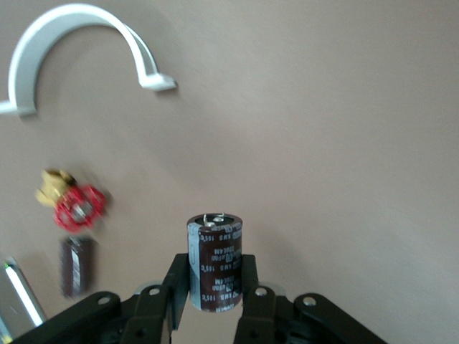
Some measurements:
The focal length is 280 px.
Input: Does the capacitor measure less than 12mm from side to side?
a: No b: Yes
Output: a
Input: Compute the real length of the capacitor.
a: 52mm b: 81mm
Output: a
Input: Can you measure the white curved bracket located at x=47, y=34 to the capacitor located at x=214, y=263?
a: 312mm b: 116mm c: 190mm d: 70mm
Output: a
